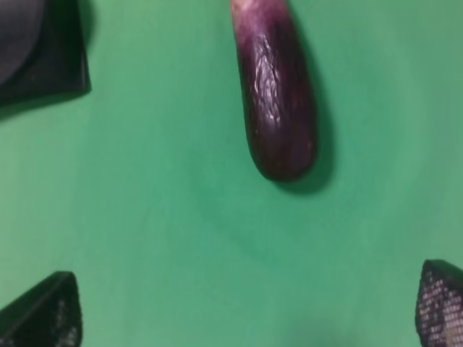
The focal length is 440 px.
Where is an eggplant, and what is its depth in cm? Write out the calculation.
Location: (278, 99)
Endpoints: (242, 92), (310, 84)
Size in the image = √((310 - 242)² + (92 - 84)²) = 68 px
Actual size ≈ 4.0 cm
Depth = focal length · actual size / size in the image = 440 · 4.0 / 68 = 25.9 cm
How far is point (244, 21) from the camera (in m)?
0.26
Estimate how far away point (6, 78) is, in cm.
27.3
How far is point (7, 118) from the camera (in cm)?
29.8
